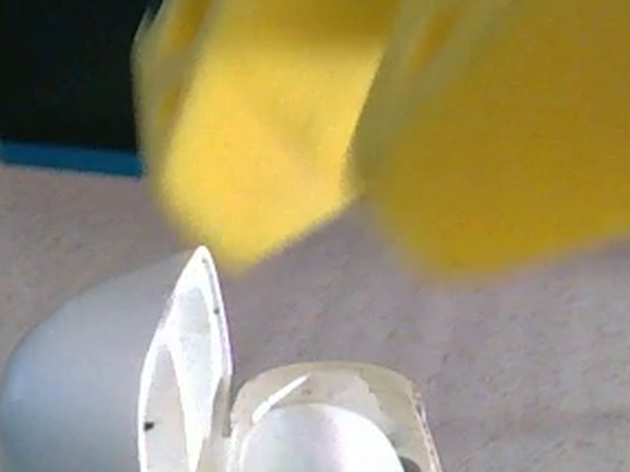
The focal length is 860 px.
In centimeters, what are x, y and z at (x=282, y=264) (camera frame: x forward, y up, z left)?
(60.0, -2.1, 2.3)

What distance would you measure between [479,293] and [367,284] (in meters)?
0.074

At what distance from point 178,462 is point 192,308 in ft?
0.058

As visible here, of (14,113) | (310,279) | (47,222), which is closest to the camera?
(310,279)

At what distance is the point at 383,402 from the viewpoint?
0.084 m

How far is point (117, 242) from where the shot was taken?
0.640 metres

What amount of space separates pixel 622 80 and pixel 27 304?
0.559 metres

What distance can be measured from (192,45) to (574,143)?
5.5 centimetres

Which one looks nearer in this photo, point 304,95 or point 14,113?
point 304,95

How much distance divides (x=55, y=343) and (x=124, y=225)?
0.608 m

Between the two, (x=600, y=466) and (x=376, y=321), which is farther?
(x=376, y=321)

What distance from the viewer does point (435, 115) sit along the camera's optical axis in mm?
64

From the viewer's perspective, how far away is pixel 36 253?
2.076ft

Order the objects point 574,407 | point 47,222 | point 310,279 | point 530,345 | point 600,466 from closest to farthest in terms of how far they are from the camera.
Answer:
point 600,466 → point 574,407 → point 530,345 → point 310,279 → point 47,222

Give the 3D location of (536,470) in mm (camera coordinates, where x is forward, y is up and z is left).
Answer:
(421, -118, -111)

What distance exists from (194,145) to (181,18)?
0.93 inches

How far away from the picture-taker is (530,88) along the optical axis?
0.063 metres

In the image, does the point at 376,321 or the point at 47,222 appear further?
the point at 47,222

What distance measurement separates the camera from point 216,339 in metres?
0.091

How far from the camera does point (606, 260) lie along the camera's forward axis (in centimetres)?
58.5

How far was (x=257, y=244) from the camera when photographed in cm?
10.5

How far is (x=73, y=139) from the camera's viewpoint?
2.668 ft

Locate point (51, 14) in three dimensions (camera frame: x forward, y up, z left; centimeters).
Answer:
(75.2, 19.1, 22.8)
